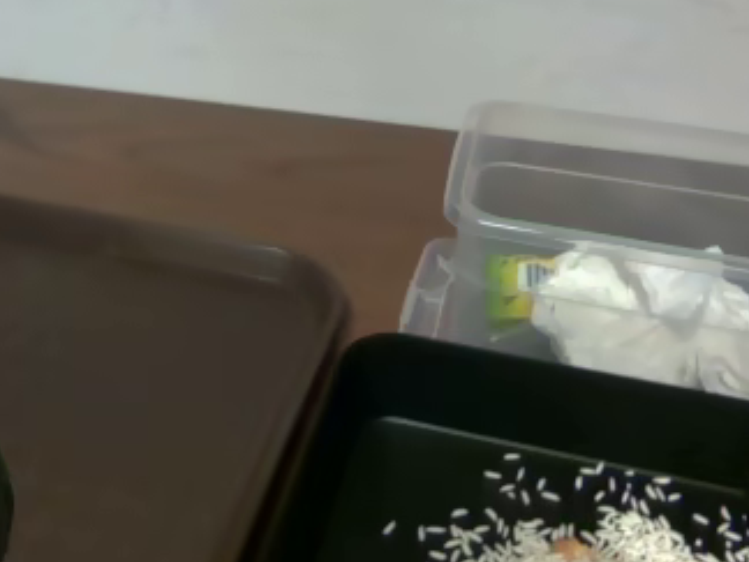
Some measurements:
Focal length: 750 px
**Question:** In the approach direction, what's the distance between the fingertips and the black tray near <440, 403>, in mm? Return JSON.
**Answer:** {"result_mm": 193}

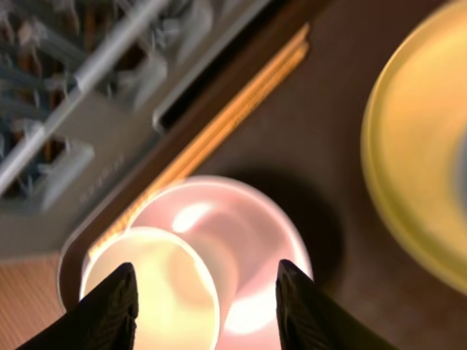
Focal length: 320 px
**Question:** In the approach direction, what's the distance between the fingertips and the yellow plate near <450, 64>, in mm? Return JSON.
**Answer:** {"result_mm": 131}

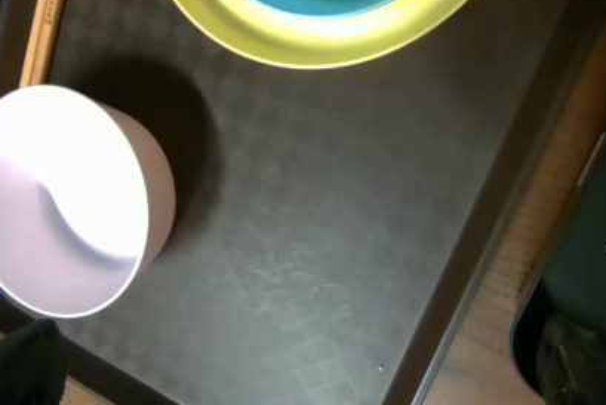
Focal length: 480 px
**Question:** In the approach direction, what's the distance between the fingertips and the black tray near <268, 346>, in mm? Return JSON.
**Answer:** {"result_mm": 135}

